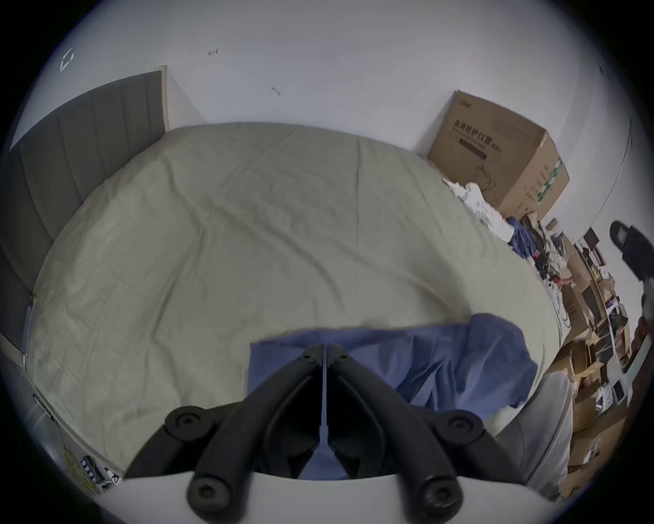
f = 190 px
[INFO] camera depth of the spot at pixel (277, 159): 47cm
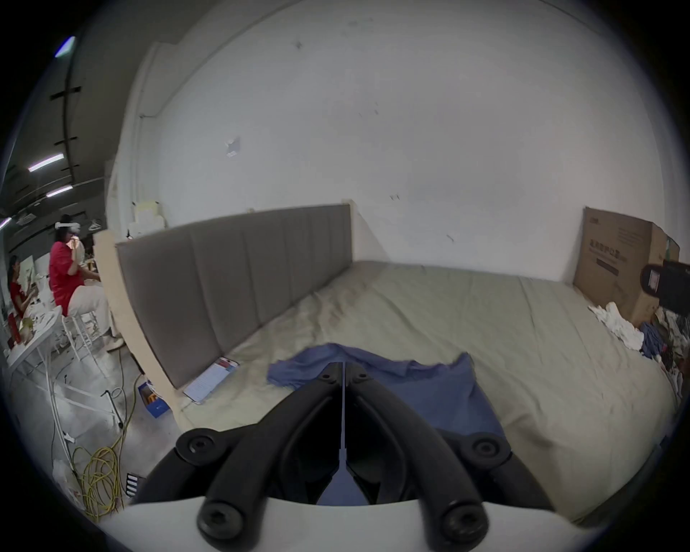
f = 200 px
[INFO] camera depth of the spot at pixel (259, 155): 133cm
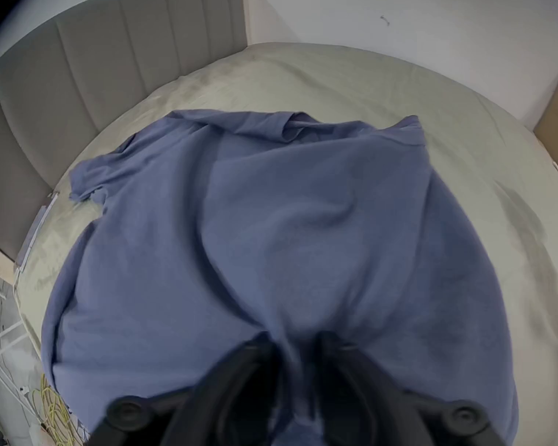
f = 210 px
[INFO] camera depth of the spot at pixel (261, 65): 42cm
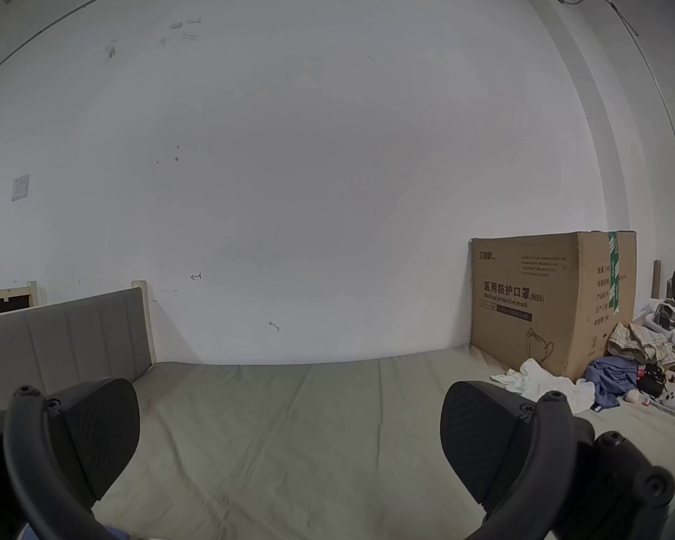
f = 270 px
[INFO] camera depth of the spot at pixel (329, 24): 106cm
